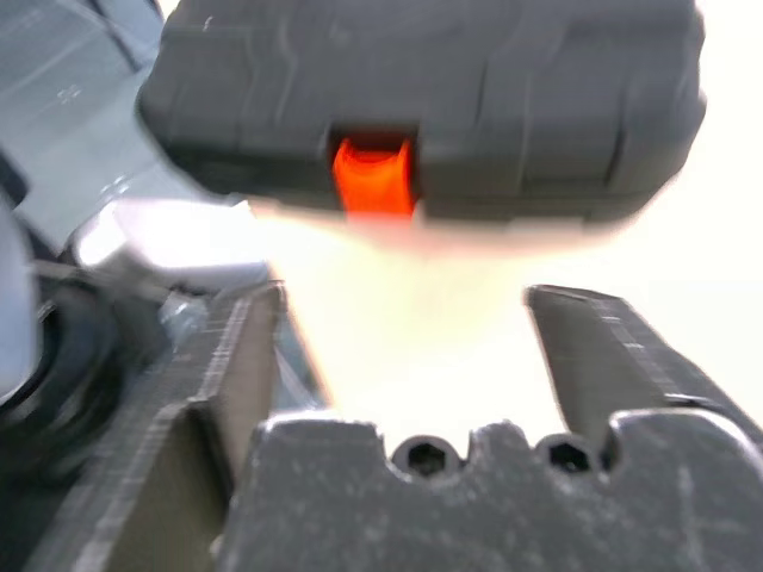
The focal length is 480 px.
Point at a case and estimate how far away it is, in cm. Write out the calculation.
Location: (419, 70)
Edges: (141, 112), (703, 112)
Span in the image = 703 - 141 = 562 px
Physical span ~ 21.9 cm
Depth = focal length * physical span / span in the image = 480 * 21.9 / 562 = 18.7 cm
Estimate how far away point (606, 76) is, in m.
0.167
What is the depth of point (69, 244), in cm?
41.8
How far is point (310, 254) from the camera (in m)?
0.237
